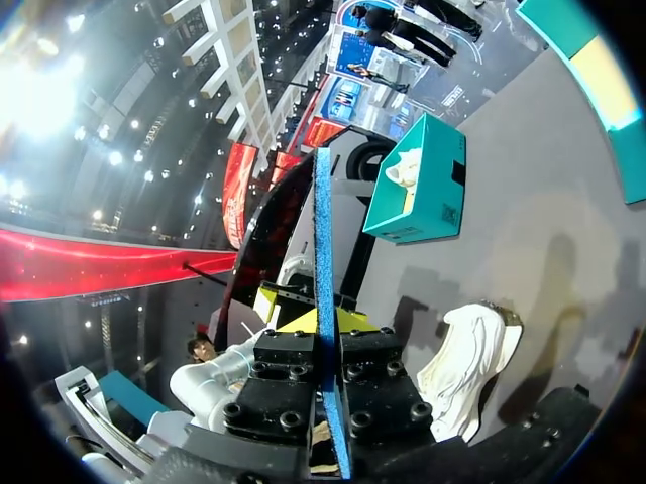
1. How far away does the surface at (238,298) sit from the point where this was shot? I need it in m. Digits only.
2.63
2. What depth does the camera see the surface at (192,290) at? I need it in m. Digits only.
5.70
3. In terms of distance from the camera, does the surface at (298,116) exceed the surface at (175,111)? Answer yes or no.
yes
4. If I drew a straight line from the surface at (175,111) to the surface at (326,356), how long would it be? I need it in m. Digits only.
6.19
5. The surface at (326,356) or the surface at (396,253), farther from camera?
surface at (396,253)
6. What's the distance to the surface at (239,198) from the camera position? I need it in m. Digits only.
6.11
